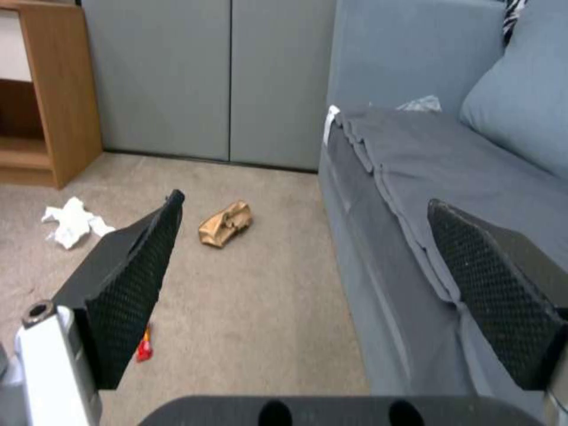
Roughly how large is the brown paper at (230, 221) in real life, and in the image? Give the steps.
True span ≈ 17.7 cm
Edges: (200, 241), (250, 210)
Span in the image = √((250 - 200)² + (241 - 210)²) = 59 px
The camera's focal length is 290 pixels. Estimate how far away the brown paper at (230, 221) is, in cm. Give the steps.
Distance = focal length × true span / span in the image = 290 × 17.7 / 59 = 87.0 cm
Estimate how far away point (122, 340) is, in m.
0.086
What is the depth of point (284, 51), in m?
1.149
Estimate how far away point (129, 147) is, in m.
1.264
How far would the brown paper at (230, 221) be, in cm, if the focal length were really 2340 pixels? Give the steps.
Distance = focal length × true span / span in the image = 2340 × 17.7 / 59 = 702.0 cm
